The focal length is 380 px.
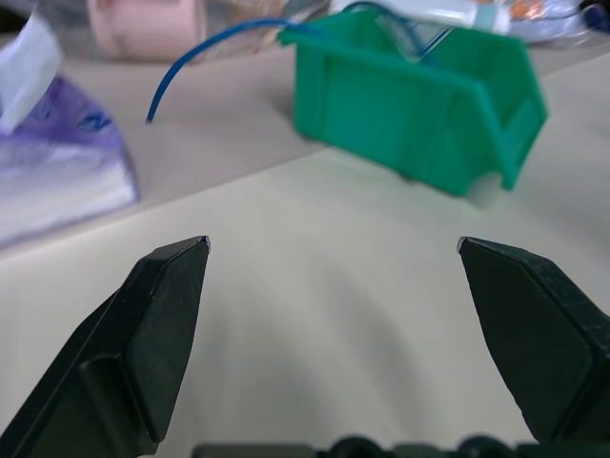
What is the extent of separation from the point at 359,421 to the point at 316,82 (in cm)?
20.8

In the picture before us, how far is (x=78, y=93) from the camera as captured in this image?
0.23 meters

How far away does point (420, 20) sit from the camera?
0.943ft

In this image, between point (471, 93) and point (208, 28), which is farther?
point (208, 28)

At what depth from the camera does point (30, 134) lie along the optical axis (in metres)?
0.18

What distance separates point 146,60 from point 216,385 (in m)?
0.33

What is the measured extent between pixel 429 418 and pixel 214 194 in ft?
0.56

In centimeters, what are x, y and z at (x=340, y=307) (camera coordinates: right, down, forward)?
(1.7, 3.6, 17.8)

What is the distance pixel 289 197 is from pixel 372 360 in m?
0.12

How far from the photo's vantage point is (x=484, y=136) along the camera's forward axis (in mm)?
211

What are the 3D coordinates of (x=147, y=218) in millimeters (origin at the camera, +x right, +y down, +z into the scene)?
(-90, -7, 215)

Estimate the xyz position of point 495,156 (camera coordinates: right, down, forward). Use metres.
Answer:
(0.109, -0.043, 0.213)

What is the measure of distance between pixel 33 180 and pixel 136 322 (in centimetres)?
15.9

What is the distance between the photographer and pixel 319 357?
15.8 centimetres

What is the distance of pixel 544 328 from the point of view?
2.71 inches

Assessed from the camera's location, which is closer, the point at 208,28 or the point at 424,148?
the point at 424,148

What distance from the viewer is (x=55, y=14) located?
32.3 cm

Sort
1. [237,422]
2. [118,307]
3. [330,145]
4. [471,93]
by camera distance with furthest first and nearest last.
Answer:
1. [330,145]
2. [471,93]
3. [237,422]
4. [118,307]

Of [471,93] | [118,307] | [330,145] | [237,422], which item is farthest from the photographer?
[330,145]

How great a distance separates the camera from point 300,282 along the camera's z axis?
0.615ft

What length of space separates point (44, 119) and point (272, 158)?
0.14 metres

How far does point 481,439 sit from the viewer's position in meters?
0.05

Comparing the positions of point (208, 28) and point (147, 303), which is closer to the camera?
point (147, 303)
